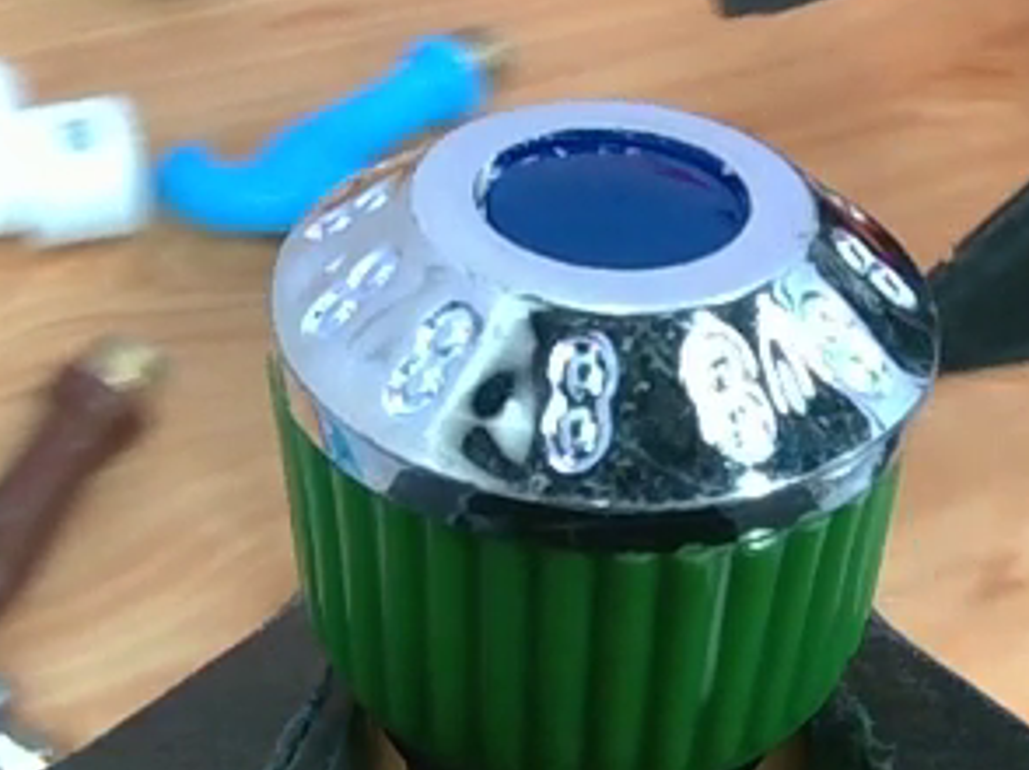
If the robot picked up the white elbow fitting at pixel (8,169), which horizontal direction would it need to carry it to reach the chrome cap at pixel (596,316)? -> Right
Picture-wise, does getting the chrome cap at pixel (596,316) to the white elbow fitting require moving it down or up? -> Up
Robot gripper fingers open to 3 inches: is the chrome cap at pixel (596,316) narrow enough to fit between them? Return a boolean. -> True
Is the chrome cap at pixel (596,316) a place that the white elbow fitting reaches by moving closer to the camera or farther from the camera? -> Closer
